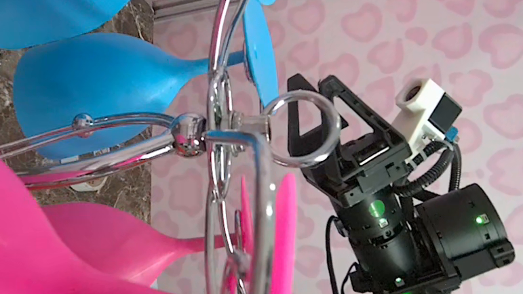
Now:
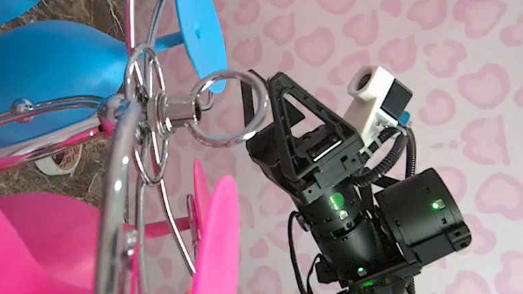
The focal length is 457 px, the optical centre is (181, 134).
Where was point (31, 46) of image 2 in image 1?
[89, 59]
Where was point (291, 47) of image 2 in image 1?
[315, 72]
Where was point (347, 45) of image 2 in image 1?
[372, 71]
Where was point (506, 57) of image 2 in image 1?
out of view
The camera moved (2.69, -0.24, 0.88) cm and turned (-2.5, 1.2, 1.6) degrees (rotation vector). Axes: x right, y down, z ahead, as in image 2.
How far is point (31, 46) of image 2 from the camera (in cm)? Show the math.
Same point in image 1: (89, 59)
Lens distortion: small, but non-square pixels can throw off triangulation
Depth ≈ 30.3 cm
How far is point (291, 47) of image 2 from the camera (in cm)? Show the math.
Same point in image 1: (315, 72)
Lens distortion: small, but non-square pixels can throw off triangulation
Depth ≈ 86.9 cm
